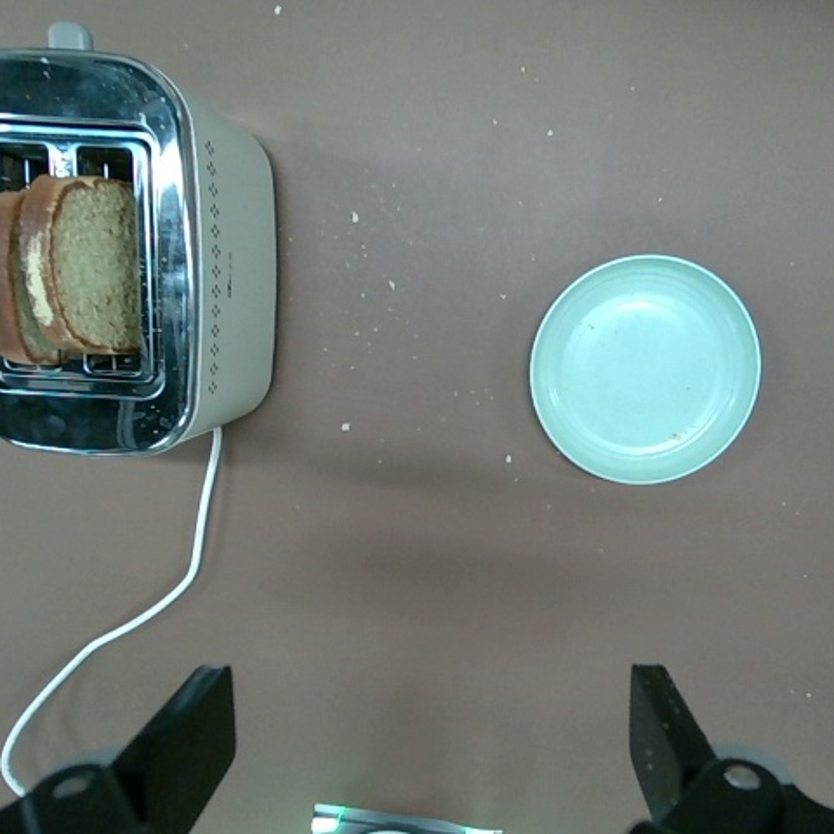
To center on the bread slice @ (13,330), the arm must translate left.
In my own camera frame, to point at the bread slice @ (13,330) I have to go up.
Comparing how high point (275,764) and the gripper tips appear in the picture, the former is lower.
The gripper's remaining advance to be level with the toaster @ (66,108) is 25.4 centimetres.
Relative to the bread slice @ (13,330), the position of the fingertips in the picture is lower.
